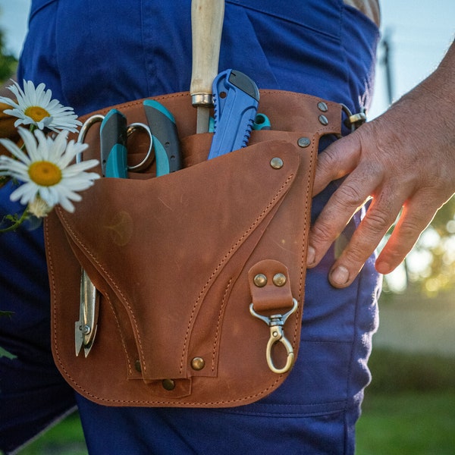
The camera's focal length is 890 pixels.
Question: Could you tell me the width of the leather tool belt pouch located at (192, 264)? Answer in a sentence.
Answer: Measured across, the leather tool belt pouch located at (192, 264) comes to 19.6 centimetres.

Question: What's your best estimate of how long the leather tool belt pouch located at (192, 264) is? Answer in a sentence.
Answer: The span of the leather tool belt pouch located at (192, 264) along its longest direction is 28.3 centimetres.

Question: What's the distance between the brass clasp located at (277, 337) and the leather tool belt pouch located at (192, 264)? Answer in a sentence.
Answer: The brass clasp located at (277, 337) and the leather tool belt pouch located at (192, 264) sit about 8.5 centimetres from each other.

Question: Compute the depth of the leather tool belt pouch located at (192, 264) in camera coordinates. Answer in a sentence.
Answer: The z-distance from the camera to the leather tool belt pouch located at (192, 264) is 67.8 centimetres.

